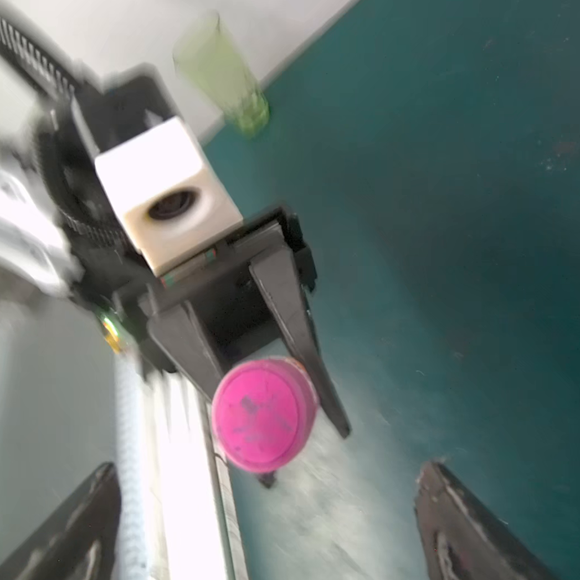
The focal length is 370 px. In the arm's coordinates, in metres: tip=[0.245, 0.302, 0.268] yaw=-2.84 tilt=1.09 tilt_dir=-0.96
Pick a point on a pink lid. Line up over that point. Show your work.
Pink lid: at (263, 407)
Going straight down, the gripper lands at: (434, 504)
Error right in the picture ≈ -0.011 m
Error up in the picture ≈ 0.023 m
Picture right, in the arm's axes = (cos(yaw), sin(yaw)) = (cos(-2.84), sin(-2.84)) = (-0.955, -0.297)
Picture up, in the arm's axes = (-sin(yaw), cos(yaw)) = (0.297, -0.955)
Move = error right × picture right + error up × picture up = -0.011 × (-0.955, -0.297) + 0.023 × (0.297, -0.955) = (0.017, -0.019) m
Goal = tip + move = (0.245, 0.302) + (0.017, -0.019) = (0.262, 0.283) m
Length of the move = √(0.017² + (-0.019)²) = 0.025 m
Lined up before the move (within 0.02 m)? 0.025 ≥ 0.02, so no
